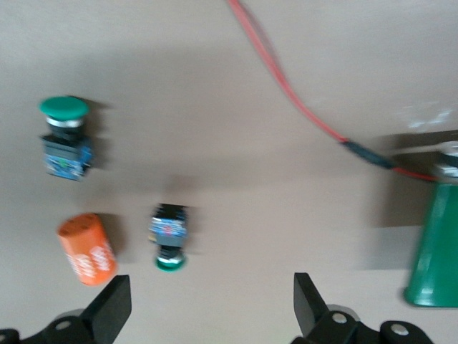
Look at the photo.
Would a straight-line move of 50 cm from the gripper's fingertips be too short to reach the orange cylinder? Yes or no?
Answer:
No
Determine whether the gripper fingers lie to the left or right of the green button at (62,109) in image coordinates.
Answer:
Right
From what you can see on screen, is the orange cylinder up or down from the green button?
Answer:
Down
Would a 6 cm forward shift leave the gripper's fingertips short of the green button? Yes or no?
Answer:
Yes
